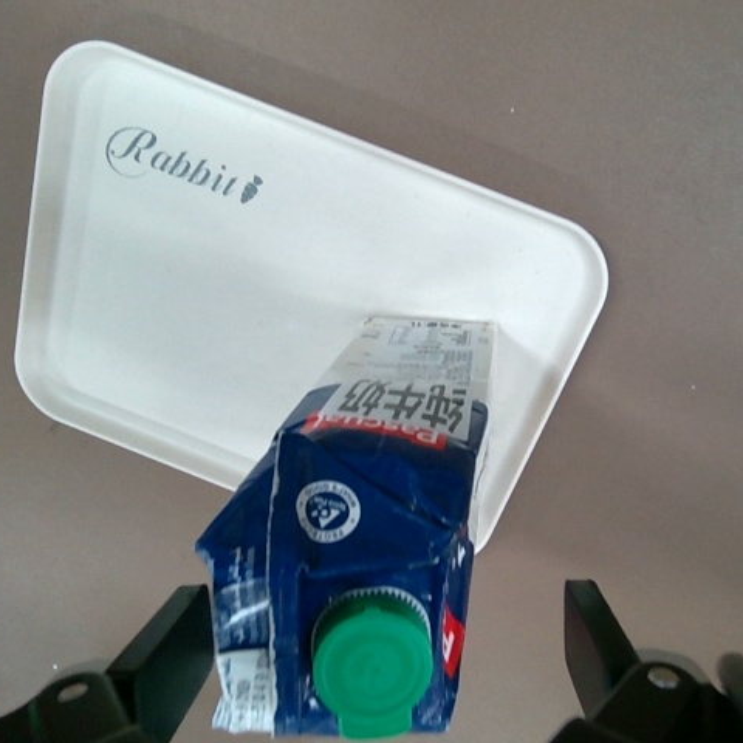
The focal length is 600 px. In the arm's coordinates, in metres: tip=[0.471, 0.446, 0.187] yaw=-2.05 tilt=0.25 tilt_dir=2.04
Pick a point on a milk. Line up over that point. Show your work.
Milk: pixel (378, 513)
Spot straight below the gripper: (388, 592)
Gap right in the image ≈ -0.003 m
Gap up in the image ≈ 0.022 m
Image right, in the arm's axes = (cos(yaw), sin(yaw)) = (cos(-2.05), sin(-2.05)) = (-0.461, -0.887)
Image up, in the arm's axes = (-sin(yaw), cos(yaw)) = (0.887, -0.461)
Move = gap right * image right + gap up * image up = -0.003 * (-0.461, -0.887) + 0.022 * (0.887, -0.461) = (0.021, -0.007) m
New position = tip + move = (0.471, 0.446) + (0.021, -0.007) = (0.492, 0.439) m
Length of the move = sqrt(0.021^2 + (-0.007)^2) = 0.022 m
Lined up already (within 0.02 m)? 0.022 >= 0.02, so no
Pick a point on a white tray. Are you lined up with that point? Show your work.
White tray: pixel (194, 294)
Spot straight below the gripper: (388, 592)
Gap right in the image ≈ -0.147 m
Gap up in the image ≈ 0.045 m
Image right, in the arm's axes = (cos(yaw), sin(yaw)) = (cos(-2.05), sin(-2.05)) = (-0.461, -0.887)
Image up, in the arm's axes = (-sin(yaw), cos(yaw)) = (0.887, -0.461)
Move = gap right * image right + gap up * image up = -0.147 * (-0.461, -0.887) + 0.045 * (0.887, -0.461) = (0.108, 0.110) m
New position = tip + move = (0.471, 0.446) + (0.108, 0.110) = (0.579, 0.556) m
Length of the move = sqrt(0.108^2 + 0.110^2) = 0.154 m
Lined up (within 0.02 m)? 0.154 >= 0.02, so no
